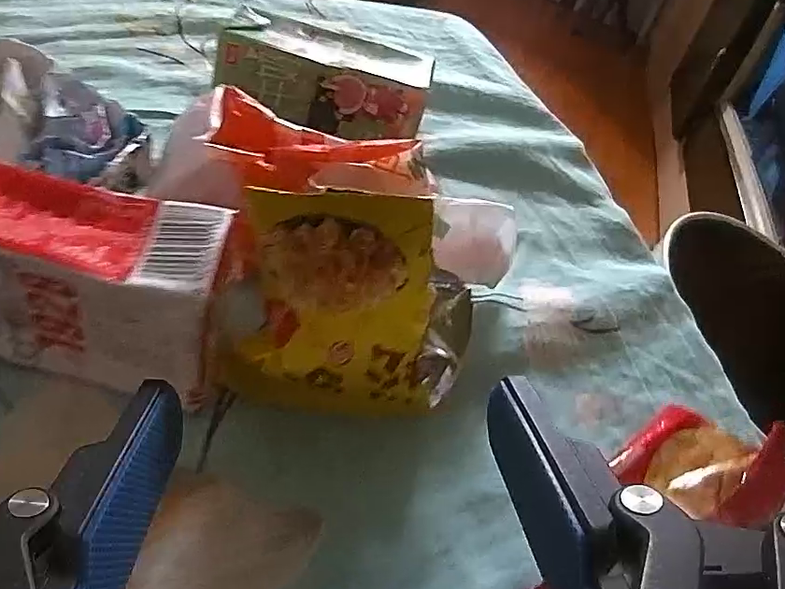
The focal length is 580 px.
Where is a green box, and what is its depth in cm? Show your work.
Position in the image: (318, 76)
Endpoints: (217, 48), (423, 108)
Apparent size = √((423 − 217)² + (108 − 48)²) = 215 px
Actual size ≈ 8.3 cm
Depth = focal length × actual size / apparent size = 580 × 8.3 / 215 = 22.4 cm
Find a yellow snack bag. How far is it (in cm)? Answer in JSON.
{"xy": [341, 301], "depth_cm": 13.6}
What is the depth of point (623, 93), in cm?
168.2
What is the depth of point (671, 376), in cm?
20.2
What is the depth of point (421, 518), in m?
0.144
